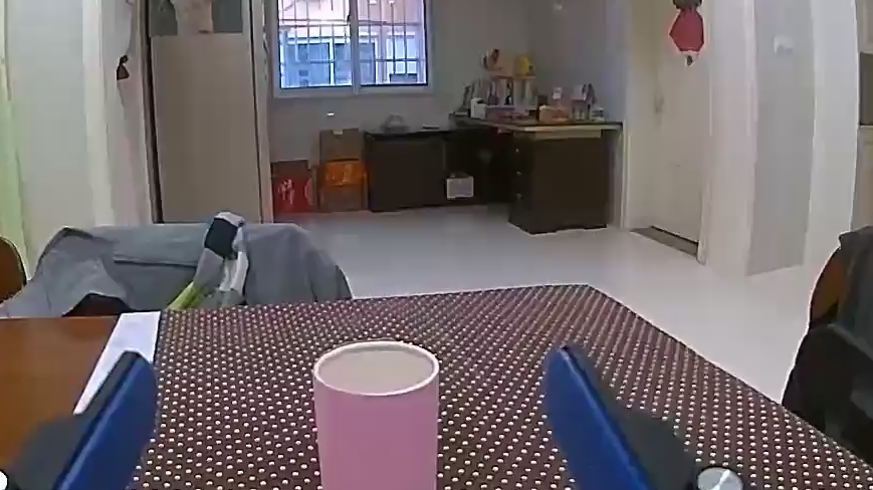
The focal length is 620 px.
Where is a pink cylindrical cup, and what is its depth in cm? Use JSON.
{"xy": [376, 437], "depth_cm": 35.0}
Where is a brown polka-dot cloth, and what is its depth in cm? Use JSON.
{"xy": [628, 345], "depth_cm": 62.0}
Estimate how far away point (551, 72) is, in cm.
494.4
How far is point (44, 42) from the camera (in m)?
2.142
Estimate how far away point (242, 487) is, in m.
0.411
